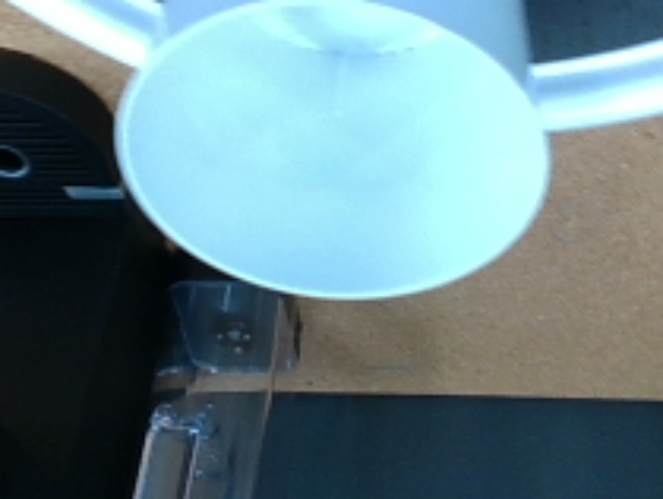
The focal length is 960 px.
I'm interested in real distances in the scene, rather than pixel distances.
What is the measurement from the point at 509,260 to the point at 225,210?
45.0 centimetres

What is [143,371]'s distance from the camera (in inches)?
23.06

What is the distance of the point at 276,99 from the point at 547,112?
2.89 inches

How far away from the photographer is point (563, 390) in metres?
0.757

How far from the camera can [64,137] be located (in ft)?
1.684

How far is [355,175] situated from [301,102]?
0.024m

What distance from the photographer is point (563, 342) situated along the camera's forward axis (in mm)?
699

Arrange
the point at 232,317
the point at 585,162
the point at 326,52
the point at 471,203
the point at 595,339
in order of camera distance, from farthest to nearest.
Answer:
the point at 595,339
the point at 232,317
the point at 585,162
the point at 326,52
the point at 471,203

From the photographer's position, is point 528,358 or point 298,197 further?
point 528,358

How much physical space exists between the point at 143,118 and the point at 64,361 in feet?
1.220

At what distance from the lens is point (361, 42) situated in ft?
0.755

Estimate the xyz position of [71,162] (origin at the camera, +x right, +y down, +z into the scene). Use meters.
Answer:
(-0.144, -0.048, 0.529)

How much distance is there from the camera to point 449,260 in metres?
0.186

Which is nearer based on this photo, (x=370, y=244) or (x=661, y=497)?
(x=370, y=244)

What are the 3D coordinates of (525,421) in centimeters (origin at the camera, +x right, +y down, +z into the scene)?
(15.1, 13.3, 76.3)

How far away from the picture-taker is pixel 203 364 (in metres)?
0.605

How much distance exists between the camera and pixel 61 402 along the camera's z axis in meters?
0.501

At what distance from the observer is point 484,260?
18.0cm

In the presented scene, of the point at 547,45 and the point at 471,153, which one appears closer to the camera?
the point at 471,153

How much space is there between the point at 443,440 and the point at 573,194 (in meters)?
0.276

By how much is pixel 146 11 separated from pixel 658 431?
2.021 feet

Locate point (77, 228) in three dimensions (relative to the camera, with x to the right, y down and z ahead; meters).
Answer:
(-0.150, -0.012, 0.566)

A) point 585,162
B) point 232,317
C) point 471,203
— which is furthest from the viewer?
point 232,317
